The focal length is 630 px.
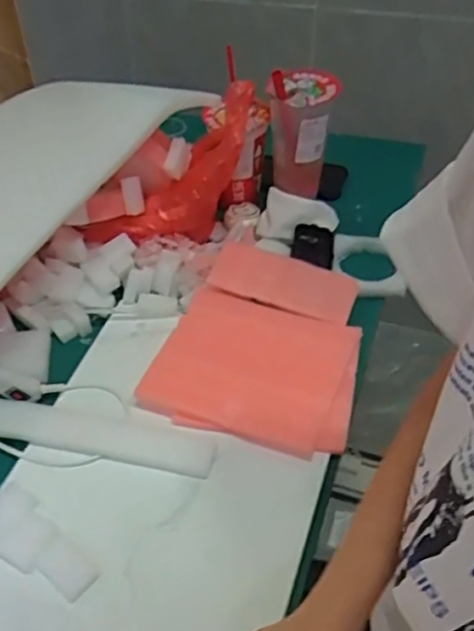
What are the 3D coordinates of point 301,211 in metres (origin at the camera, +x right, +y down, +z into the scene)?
(0.083, -0.134, 0.852)

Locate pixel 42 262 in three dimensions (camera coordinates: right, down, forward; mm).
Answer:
(-241, -65, 776)

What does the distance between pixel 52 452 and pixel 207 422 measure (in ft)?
0.531

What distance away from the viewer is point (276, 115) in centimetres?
81.8

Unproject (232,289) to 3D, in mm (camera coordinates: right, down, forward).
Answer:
(-6, -29, 751)

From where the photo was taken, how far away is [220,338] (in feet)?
2.295

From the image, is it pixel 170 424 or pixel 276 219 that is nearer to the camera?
pixel 170 424

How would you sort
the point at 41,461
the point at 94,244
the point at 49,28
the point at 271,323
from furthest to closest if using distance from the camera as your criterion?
the point at 49,28, the point at 94,244, the point at 271,323, the point at 41,461

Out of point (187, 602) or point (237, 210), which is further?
point (237, 210)

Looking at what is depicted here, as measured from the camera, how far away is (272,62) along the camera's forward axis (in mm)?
1358

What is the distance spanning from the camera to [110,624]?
1.647 feet

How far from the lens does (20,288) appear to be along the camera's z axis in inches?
30.17

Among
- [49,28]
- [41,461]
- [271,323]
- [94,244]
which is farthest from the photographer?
[49,28]

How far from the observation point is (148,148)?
76.8 cm

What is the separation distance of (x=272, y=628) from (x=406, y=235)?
287 mm

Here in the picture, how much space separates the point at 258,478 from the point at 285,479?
2.7 centimetres

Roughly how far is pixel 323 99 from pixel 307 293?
0.238 metres

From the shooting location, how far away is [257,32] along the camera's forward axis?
1.336 m

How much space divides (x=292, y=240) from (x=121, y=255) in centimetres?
23.0

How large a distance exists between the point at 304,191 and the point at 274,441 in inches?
15.34

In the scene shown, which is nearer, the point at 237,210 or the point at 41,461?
the point at 41,461

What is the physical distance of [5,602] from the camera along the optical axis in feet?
1.660

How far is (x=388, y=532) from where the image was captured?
0.412 metres
